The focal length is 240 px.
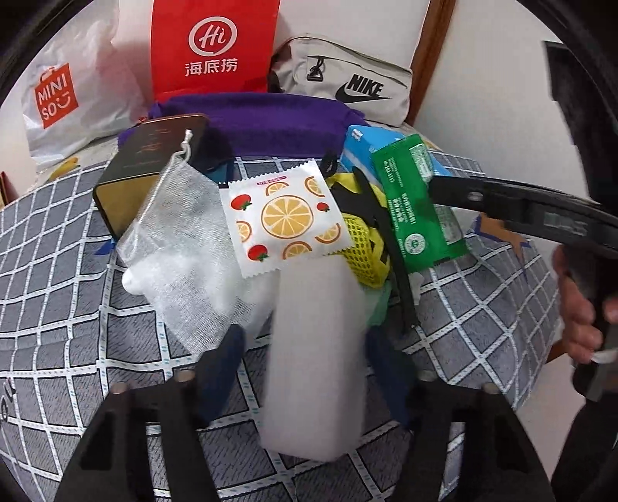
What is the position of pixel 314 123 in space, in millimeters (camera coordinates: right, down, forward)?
(16, -242, 346)

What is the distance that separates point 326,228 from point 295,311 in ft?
0.179

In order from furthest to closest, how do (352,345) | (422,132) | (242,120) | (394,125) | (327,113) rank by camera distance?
1. (422,132)
2. (394,125)
3. (327,113)
4. (242,120)
5. (352,345)

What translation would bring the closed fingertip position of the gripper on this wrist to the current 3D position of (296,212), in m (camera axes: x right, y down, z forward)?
(-0.005, -0.066, 0.001)

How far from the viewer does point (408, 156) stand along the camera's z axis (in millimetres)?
182

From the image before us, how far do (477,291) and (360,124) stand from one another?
1.007 ft

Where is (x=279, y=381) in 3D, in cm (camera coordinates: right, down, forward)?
(-1.1, 4.5, 8.7)

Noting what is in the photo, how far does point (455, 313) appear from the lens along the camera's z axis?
17.5cm

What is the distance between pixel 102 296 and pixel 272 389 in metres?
0.133

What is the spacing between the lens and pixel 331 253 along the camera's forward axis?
0.423 ft

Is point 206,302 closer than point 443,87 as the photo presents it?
Yes

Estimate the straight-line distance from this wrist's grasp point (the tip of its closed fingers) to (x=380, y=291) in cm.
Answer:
5.2

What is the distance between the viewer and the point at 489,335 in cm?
15.9

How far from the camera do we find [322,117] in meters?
0.369

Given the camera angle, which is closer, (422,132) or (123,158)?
(123,158)

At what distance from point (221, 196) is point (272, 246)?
0.043m

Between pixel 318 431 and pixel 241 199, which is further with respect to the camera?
pixel 241 199

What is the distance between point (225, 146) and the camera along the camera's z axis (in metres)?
0.232

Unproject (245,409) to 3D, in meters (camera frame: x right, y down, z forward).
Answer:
(-0.032, 0.077, 0.110)

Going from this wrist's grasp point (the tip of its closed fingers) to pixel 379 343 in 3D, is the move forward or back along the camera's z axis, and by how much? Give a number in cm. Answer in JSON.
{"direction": "back", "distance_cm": 3.4}

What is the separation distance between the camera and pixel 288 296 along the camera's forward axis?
0.335ft

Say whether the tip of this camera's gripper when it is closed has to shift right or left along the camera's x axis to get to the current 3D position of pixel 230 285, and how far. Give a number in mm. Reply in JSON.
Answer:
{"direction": "left", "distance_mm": 41}

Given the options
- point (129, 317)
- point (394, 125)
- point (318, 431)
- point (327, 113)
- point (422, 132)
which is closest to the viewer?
point (318, 431)

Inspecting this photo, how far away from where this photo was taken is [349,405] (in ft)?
0.281

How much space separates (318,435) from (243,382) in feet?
0.198

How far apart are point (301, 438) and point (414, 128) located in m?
0.882

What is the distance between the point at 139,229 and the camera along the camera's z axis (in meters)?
0.117
